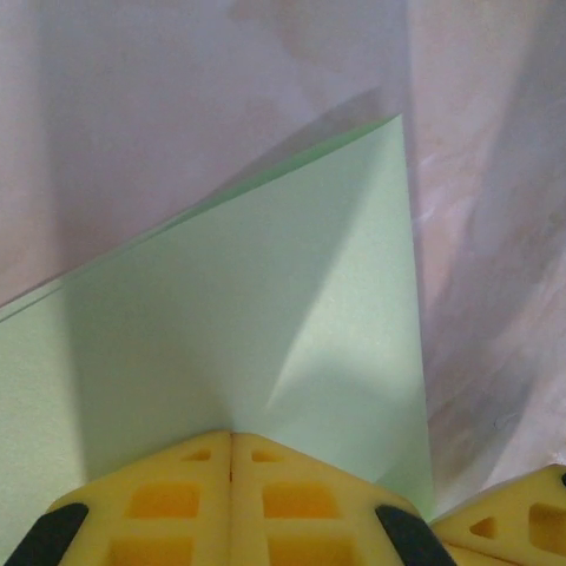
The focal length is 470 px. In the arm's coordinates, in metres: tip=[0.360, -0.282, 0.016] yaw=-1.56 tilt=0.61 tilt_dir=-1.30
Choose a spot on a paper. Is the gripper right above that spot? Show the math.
Paper: pixel (262, 315)
Spot straight below the gripper: (227, 453)
Error right in the picture ≈ 0.007 m
Error up in the picture ≈ 0.030 m
Picture right, in the arm's axes = (cos(yaw), sin(yaw)) = (cos(-1.56), sin(-1.56)) = (0.011, -1.000)
Picture up, in the arm's axes = (-sin(yaw), cos(yaw)) = (1.000, 0.011)
Move = error right × picture right + error up × picture up = 0.007 × (0.011, -1.000) + 0.030 × (1.000, 0.011) = (0.030, -0.007) m
Target = tip + move = (0.360, -0.282) + (0.030, -0.007) = (0.390, -0.289) m
Length of the move = √(0.030² + (-0.007)²) = 0.031 m
Lined up (within 0.02 m)? 0.031 ≥ 0.02, so no
